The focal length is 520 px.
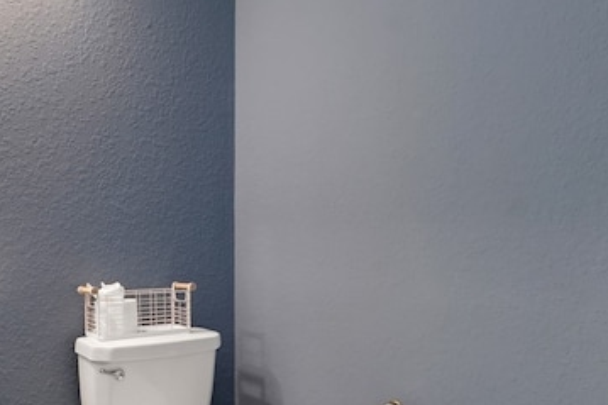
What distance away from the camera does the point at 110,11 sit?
5.47ft

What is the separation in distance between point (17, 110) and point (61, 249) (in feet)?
1.38

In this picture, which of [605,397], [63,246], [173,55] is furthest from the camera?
[173,55]

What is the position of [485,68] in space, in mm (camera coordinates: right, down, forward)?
(384, -282, 1197)

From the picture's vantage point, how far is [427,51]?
1312mm

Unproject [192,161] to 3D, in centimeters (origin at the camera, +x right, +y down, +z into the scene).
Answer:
(-40, -14, 180)

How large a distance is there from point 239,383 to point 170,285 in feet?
1.48

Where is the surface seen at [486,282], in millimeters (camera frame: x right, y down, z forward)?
(390, 176, 1154)

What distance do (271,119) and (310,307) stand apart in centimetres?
64

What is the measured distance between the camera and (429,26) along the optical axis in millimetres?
1316

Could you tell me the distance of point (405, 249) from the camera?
1315 mm

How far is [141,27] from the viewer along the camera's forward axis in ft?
5.67

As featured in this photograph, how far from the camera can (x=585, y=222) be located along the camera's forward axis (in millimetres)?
1017

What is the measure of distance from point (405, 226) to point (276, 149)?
580mm

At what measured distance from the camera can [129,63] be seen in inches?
66.7

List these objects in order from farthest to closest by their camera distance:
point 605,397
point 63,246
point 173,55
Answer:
point 173,55
point 63,246
point 605,397

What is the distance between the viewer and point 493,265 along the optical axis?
1145 millimetres

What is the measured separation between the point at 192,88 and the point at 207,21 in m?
0.26

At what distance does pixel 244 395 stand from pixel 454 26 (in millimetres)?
1330

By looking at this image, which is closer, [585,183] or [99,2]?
[585,183]

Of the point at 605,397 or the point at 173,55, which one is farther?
the point at 173,55

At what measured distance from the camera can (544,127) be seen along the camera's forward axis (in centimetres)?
109
